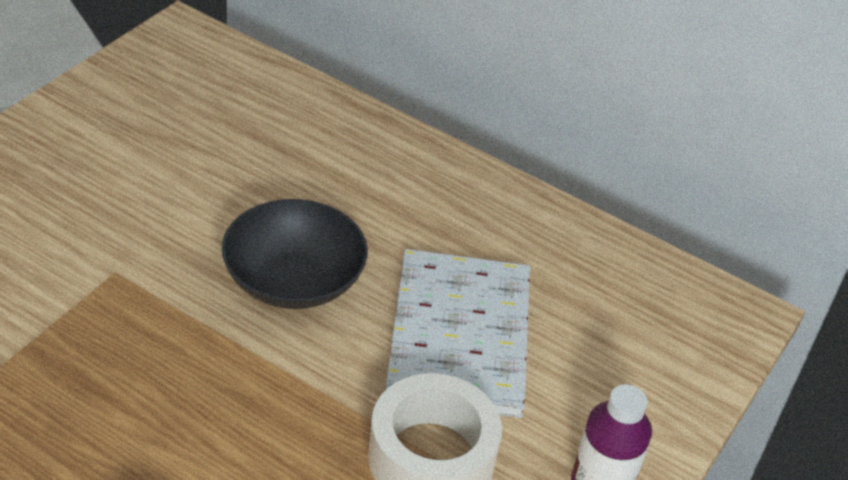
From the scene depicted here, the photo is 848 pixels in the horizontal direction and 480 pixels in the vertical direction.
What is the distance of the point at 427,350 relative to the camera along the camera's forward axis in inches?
47.66

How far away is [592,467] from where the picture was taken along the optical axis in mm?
1092

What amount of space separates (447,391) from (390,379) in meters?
0.071

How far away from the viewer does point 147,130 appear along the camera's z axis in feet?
4.645

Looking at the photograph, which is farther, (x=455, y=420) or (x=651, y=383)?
(x=651, y=383)

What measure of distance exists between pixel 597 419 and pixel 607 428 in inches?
0.51

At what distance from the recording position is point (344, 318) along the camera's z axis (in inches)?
49.11

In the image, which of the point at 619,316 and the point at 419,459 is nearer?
the point at 419,459

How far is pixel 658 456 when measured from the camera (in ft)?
3.825

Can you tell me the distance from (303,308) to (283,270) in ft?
0.231

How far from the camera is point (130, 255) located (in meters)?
1.279

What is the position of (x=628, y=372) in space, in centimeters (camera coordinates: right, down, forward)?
(19.3, 12.5, 123.4)

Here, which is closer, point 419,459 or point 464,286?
point 419,459

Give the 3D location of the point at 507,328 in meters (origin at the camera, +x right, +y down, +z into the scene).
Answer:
(0.079, 0.084, 1.241)

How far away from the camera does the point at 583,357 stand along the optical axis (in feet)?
4.075

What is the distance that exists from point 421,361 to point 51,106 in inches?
20.91

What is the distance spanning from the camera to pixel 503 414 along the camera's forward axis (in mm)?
1181
